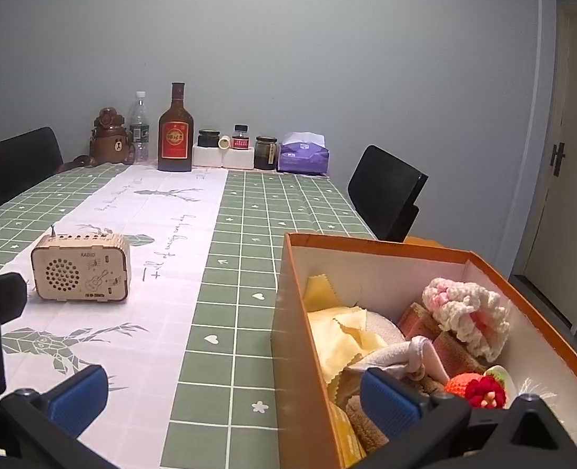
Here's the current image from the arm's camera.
1. How far does the camera sit from the orange cardboard box located at 557,342 (millimeters)? No need to be exact. Answer in a sentence.
Seen from the camera, the orange cardboard box located at 557,342 lies at a depth of 253 mm.
2. Give me the range from the camera to the spot at pixel 446,102. I need it in millimeters. No need to be exact. Answer in a sentence.
Looking through the camera, the spot at pixel 446,102 is about 1241 mm away.
3. Find the distance between the spot at pixel 253,411 and the camera. I need it in millimeters. No need to be exact. Answer in a sentence.
Judging by eye, the spot at pixel 253,411 is 304 mm from the camera.
4. How far back from the spot at pixel 135,370 is the spot at pixel 502,129 along the optical axis (millimeters)? No need to be exact. Answer in a sentence.
The difference in camera distance, the spot at pixel 502,129 minus the spot at pixel 135,370, is 964 mm.
5. camera to the spot at pixel 425,192 distance pls
I need it in millimeters. No need to be exact. Answer in a sentence.
From where the picture was taken, the spot at pixel 425,192 is about 1351 mm away.
